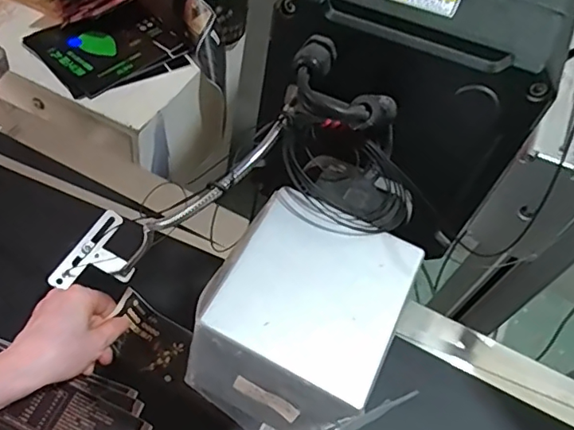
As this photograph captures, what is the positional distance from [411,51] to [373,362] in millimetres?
183

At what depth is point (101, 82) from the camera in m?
0.930

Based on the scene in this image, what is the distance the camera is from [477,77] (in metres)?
0.337

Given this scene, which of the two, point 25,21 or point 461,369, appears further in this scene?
point 25,21

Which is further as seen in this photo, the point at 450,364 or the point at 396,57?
the point at 450,364

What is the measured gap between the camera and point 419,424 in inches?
20.80

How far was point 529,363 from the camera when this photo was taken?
0.589 m

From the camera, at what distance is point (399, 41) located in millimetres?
338

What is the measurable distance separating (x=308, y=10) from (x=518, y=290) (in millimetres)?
572

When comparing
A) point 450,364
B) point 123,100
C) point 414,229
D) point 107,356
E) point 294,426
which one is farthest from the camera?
point 123,100

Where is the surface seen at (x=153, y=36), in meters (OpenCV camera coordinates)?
(-0.259, -0.340, 1.021)

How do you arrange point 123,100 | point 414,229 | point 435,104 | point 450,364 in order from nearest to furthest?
point 435,104 → point 414,229 → point 450,364 → point 123,100

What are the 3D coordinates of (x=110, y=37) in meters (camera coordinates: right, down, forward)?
(-0.339, -0.337, 1.005)

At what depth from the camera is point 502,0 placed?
0.361 metres

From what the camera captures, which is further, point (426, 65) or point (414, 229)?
point (414, 229)

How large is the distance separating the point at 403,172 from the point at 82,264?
1.016ft

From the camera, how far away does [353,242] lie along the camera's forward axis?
0.328 metres

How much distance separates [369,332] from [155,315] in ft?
1.021

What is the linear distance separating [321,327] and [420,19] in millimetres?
196

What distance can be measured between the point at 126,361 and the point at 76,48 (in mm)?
696

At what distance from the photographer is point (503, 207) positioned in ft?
1.869

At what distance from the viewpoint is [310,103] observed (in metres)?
0.344

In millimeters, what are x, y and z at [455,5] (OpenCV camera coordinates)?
(99, -125, 354)
